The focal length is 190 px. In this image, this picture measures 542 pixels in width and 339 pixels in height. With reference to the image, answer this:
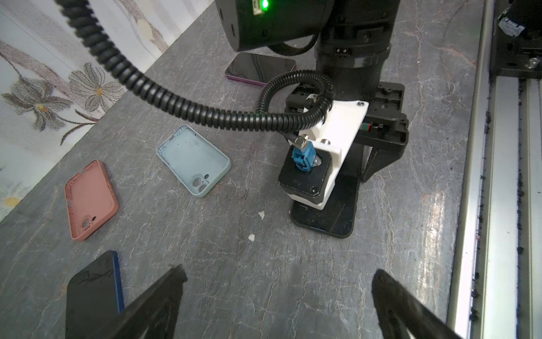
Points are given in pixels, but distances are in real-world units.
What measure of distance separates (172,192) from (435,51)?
48.1cm

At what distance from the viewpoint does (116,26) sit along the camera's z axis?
482 millimetres

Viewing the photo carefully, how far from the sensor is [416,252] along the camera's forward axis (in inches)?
7.69

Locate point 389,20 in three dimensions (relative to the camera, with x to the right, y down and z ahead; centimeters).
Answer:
(7.7, -9.4, 13.0)

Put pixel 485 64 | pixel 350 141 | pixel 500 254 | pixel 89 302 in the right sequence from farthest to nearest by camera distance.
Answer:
pixel 485 64 > pixel 89 302 > pixel 500 254 > pixel 350 141

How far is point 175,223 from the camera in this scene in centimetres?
27.8

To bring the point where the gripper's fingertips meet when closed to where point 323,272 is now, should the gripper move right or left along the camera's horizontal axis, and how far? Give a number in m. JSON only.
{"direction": "right", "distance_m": 0.051}

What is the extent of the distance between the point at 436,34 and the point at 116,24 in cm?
71.4

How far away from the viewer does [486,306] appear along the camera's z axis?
0.164 metres

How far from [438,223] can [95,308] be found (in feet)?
1.385

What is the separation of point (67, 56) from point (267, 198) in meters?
0.560

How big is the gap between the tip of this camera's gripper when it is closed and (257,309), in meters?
0.147

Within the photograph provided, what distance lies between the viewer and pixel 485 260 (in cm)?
17.8

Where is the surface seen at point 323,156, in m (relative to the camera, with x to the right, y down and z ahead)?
(0.033, -0.007, 0.136)

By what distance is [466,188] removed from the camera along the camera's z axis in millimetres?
210

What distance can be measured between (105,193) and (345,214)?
1.324 ft

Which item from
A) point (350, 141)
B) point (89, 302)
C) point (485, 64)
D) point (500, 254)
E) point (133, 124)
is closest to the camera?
point (350, 141)

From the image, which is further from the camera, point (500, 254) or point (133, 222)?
point (133, 222)

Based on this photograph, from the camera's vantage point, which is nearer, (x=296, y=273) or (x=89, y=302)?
(x=296, y=273)

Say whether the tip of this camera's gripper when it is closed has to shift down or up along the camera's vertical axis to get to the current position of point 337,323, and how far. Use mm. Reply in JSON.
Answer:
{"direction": "down", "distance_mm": 92}

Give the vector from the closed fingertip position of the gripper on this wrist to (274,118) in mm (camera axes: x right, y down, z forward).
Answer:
(-1, -75, 5)

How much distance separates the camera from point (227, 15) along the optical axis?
0.339 feet

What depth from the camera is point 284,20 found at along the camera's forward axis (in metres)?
0.108

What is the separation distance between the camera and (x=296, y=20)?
111mm

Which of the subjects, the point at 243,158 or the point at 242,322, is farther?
the point at 243,158

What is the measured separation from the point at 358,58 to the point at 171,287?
0.175 m

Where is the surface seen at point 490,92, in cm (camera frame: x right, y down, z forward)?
(28.6, -9.3, 25.3)
